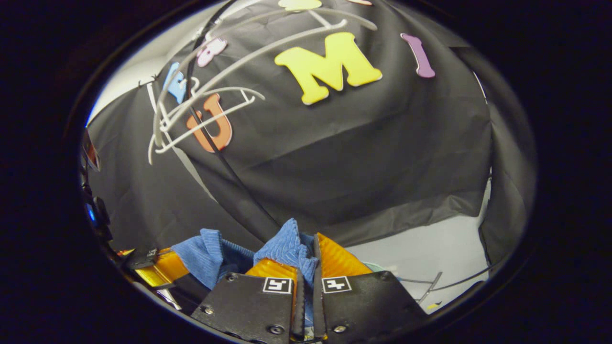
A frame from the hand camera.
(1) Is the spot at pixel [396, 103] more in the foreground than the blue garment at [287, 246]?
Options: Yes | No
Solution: No
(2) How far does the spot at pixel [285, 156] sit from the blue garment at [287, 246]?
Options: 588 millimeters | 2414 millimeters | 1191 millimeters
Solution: 588 millimeters
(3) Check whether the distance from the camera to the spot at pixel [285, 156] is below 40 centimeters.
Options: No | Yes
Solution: No
